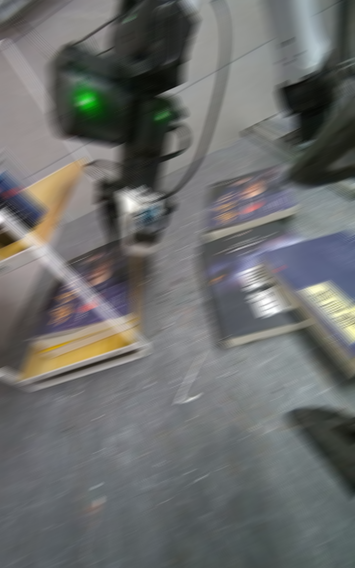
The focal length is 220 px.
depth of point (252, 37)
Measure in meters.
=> In this image, the depth of point (252, 37) is roughly 0.653 m.
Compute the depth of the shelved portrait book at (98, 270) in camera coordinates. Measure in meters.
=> In camera coordinates, the shelved portrait book at (98, 270) has a depth of 0.385 m.
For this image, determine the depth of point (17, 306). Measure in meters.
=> As far as I can tell, point (17, 306) is 0.551 m from the camera.
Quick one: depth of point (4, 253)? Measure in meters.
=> From the viewpoint of this photo, point (4, 253) is 0.210 m away.
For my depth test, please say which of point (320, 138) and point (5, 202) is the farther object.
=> From the camera's viewpoint, the farther of point (320, 138) and point (5, 202) is point (5, 202).
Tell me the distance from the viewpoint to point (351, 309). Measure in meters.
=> As far as I can tell, point (351, 309) is 0.234 m from the camera.
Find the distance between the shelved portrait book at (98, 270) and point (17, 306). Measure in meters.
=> The shelved portrait book at (98, 270) and point (17, 306) are 0.307 m apart.
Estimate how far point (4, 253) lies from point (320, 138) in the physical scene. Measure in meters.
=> Measured in 3D, the distance from point (320, 138) to point (4, 253) is 0.238 m.
